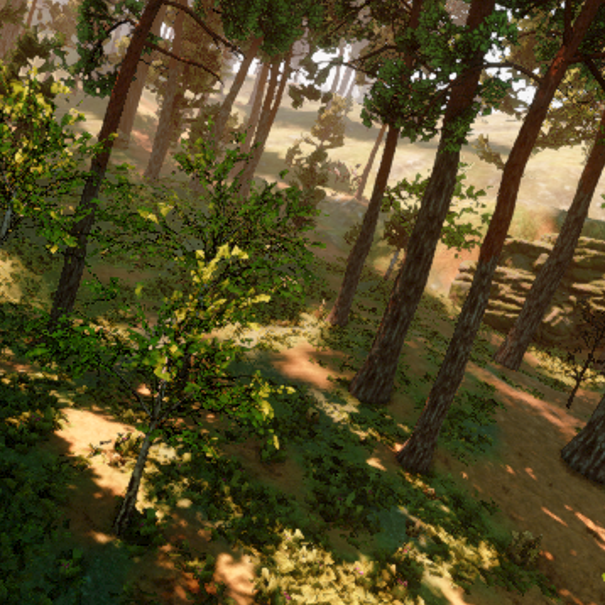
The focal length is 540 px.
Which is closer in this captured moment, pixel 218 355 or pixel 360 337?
pixel 218 355

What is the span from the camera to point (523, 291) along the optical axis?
35303mm

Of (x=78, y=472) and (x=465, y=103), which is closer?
(x=78, y=472)

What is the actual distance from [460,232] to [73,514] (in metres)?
22.5

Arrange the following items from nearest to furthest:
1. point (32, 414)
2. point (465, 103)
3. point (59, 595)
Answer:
point (59, 595) < point (32, 414) < point (465, 103)

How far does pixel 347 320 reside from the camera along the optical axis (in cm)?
2375

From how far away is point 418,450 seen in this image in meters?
15.4

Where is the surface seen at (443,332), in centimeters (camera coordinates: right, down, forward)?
(708, 131, 2910)

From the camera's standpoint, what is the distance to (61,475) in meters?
11.0

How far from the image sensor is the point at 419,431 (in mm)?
15406

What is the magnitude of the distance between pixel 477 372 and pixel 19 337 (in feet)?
57.9

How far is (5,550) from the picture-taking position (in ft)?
29.3

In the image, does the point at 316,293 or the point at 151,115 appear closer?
the point at 316,293

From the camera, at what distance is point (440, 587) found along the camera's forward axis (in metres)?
11.9

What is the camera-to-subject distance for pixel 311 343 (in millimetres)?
21210

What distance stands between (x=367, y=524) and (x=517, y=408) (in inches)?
432

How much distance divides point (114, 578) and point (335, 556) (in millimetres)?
4392

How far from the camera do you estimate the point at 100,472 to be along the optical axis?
457 inches

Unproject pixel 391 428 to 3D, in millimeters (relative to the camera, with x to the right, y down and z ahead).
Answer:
(2564, 3660, 17267)

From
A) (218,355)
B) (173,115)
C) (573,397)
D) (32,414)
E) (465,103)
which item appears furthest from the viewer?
(173,115)

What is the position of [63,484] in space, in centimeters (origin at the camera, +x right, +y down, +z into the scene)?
(-478, 354, 1079)

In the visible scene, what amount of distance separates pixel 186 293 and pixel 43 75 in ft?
206

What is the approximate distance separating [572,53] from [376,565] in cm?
1258
